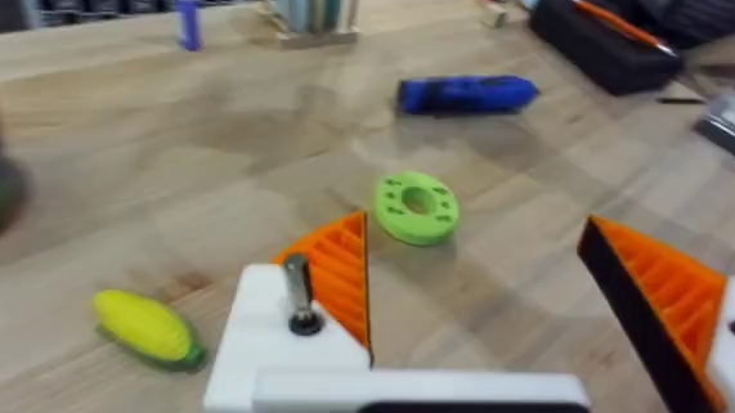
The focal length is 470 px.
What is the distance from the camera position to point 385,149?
0.548 meters

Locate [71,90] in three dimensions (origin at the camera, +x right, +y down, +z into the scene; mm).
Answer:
(-313, -122, 494)

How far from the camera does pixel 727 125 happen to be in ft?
2.376

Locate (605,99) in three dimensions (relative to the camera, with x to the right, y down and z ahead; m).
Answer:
(0.386, -0.173, 0.761)

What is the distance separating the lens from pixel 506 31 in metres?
0.848

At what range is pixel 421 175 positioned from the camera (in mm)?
502

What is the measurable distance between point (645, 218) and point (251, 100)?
19.67 inches

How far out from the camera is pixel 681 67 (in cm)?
80.5

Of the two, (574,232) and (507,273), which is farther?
(574,232)

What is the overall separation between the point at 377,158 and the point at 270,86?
0.542 feet

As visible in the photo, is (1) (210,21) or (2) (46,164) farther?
(1) (210,21)

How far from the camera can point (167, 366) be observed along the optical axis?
337mm

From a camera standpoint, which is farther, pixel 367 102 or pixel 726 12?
pixel 726 12

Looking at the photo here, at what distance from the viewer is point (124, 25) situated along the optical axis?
1.945 ft

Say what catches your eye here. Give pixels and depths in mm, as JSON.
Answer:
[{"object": "yellow-and-green vegetable", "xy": [149, 327], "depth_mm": 321}]

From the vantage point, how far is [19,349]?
322 mm

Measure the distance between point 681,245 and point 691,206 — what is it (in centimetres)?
9.1

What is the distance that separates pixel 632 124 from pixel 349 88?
450 mm
